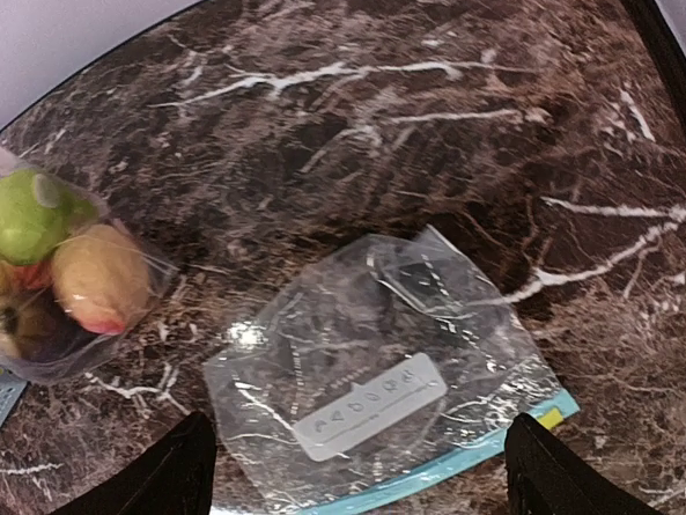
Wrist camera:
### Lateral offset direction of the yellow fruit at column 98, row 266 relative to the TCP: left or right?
Left, no doubt.

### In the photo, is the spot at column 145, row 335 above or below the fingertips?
The spot at column 145, row 335 appears above the fingertips in the photo.

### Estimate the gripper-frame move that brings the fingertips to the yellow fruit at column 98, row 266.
It's 16.8 cm to the left, 2.3 cm down and 12.5 cm forward in the gripper's frame.

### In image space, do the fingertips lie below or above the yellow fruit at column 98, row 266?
The fingertips appear below the yellow fruit at column 98, row 266 in the photo.

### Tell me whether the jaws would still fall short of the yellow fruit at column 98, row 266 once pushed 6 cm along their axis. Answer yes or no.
yes

